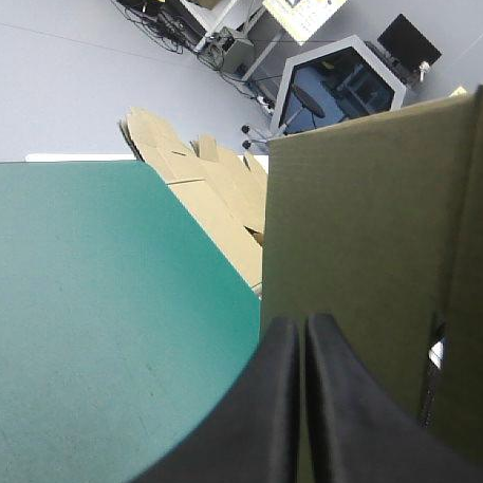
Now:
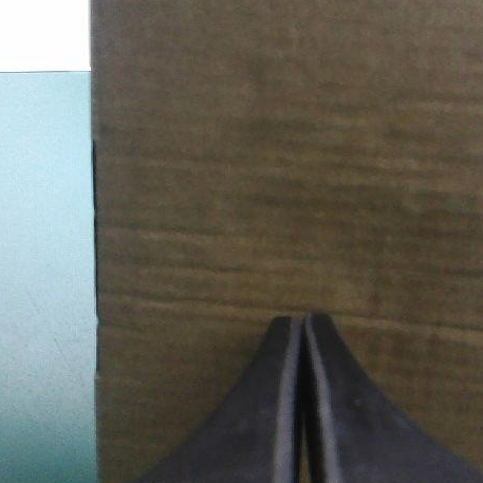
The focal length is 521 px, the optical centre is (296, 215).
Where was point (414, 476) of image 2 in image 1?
on the gripper
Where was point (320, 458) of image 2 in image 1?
on the gripper
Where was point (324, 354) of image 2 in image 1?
on the gripper
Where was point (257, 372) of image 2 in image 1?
on the gripper
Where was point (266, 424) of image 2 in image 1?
on the gripper
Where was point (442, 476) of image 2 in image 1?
on the gripper
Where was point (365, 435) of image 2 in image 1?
on the gripper
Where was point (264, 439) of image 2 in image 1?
on the gripper
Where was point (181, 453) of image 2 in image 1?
on the gripper
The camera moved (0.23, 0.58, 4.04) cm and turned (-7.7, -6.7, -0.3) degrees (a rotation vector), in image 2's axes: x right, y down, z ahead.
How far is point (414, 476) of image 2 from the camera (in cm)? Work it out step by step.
Same point in image 1: it moves with the camera, so can't triangulate
Estimated depth ≈ 6.1 cm
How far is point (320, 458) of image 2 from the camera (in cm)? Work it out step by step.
Same point in image 1: it moves with the camera, so can't triangulate
Estimated depth ≈ 6.9 cm
